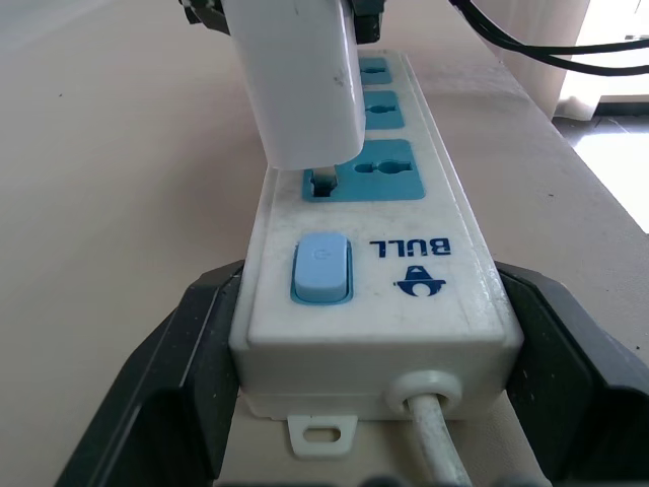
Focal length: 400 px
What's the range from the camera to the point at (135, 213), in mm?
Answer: Approximately 160 millimetres.
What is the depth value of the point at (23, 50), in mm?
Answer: Approximately 323 millimetres.
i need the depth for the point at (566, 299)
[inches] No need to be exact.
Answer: Approximately 3 inches.
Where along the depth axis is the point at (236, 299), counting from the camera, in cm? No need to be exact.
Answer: Approximately 9 centimetres.
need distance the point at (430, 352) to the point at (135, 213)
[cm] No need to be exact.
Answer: Approximately 13 centimetres.
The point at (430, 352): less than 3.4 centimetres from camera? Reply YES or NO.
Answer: NO.
